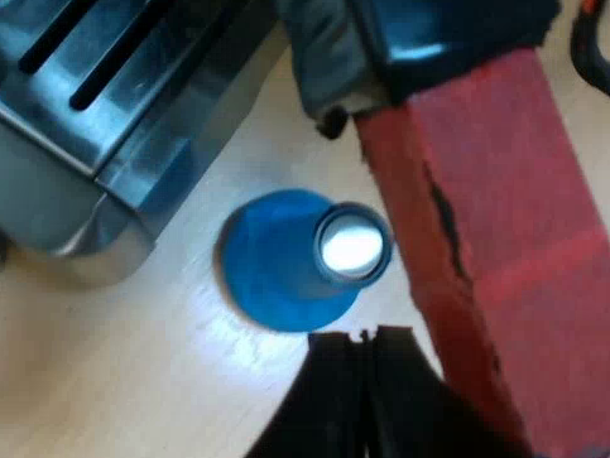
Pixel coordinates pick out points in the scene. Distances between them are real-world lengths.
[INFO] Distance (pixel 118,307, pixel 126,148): 3 inches
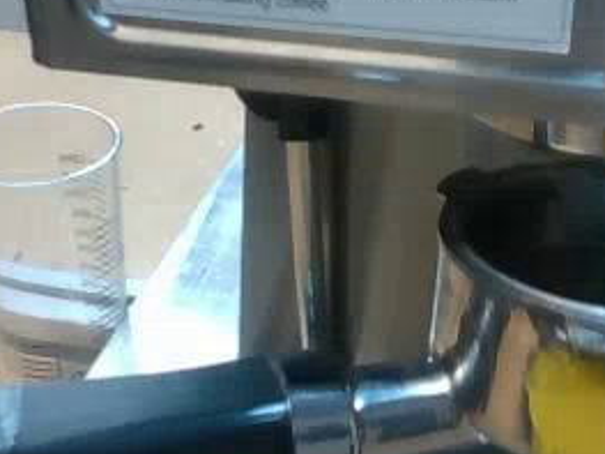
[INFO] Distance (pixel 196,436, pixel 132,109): 19 inches
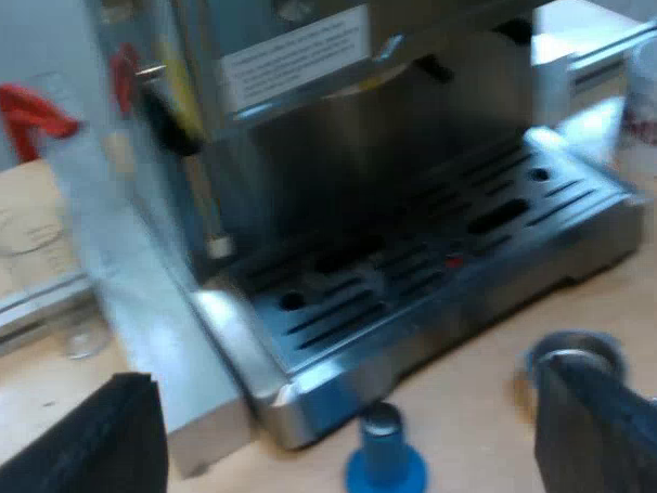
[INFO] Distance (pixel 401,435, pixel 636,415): 11 inches
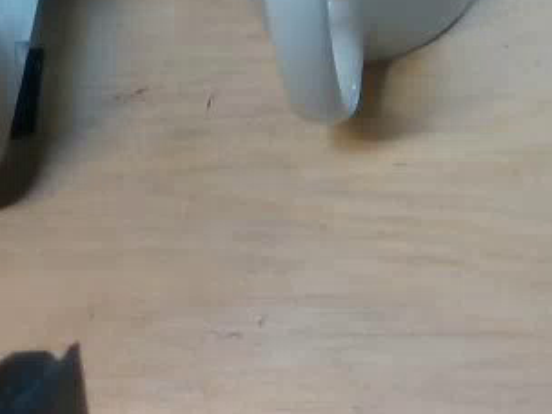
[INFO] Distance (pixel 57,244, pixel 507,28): 6 inches
